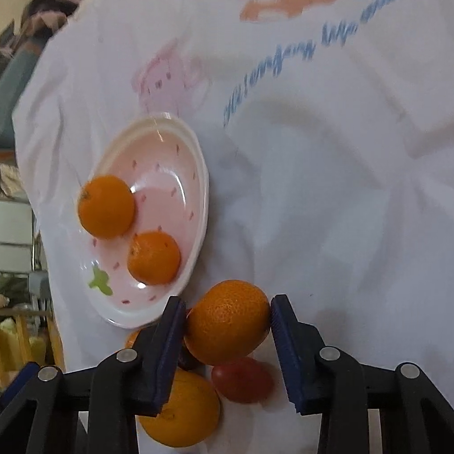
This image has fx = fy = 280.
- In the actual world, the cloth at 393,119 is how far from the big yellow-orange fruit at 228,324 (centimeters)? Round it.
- About 14 centimeters, straight-line.
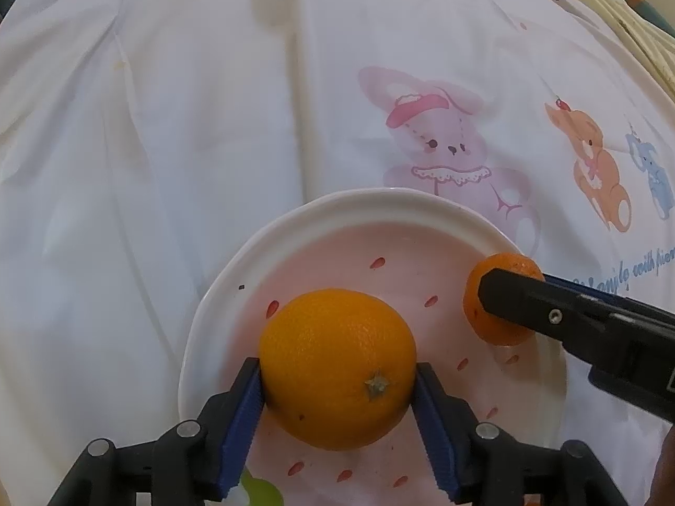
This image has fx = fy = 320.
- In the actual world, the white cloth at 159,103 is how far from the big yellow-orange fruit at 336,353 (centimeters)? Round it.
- About 17 centimeters, straight-line.
